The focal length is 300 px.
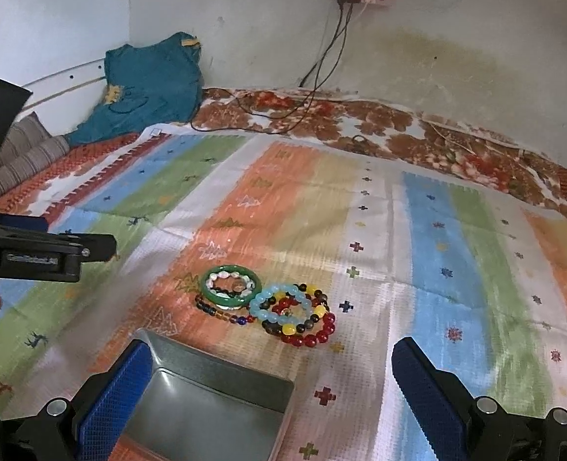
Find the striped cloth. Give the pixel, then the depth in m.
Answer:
[450,284], 0.372 m

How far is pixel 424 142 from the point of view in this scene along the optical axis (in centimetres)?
77.6

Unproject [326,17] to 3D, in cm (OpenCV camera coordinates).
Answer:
(14.3, -70.4, 81.0)

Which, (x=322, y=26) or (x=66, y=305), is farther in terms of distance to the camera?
(x=322, y=26)

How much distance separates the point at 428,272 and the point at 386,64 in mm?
759

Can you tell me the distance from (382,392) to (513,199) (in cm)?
67.2

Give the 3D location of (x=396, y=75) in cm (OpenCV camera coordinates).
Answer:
(36.4, -51.2, 84.6)

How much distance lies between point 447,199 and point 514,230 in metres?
0.17

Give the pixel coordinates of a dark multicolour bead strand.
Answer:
[224, 316]

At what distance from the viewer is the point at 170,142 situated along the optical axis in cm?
74.1

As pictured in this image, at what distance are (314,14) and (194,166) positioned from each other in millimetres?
681

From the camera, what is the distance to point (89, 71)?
2.921 feet

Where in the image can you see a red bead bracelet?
(322,334)

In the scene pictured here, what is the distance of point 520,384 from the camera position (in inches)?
9.49

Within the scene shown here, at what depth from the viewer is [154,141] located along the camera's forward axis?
2.495 feet

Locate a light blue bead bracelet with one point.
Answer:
[266,314]

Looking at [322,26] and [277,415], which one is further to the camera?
[322,26]

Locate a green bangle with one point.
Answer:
(212, 295)

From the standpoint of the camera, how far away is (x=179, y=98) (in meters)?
0.88

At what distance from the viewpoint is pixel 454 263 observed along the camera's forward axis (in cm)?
41.0

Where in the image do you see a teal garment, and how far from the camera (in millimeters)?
(150, 82), 904 millimeters

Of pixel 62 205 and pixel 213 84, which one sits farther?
pixel 213 84

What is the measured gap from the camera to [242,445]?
0.660 feet
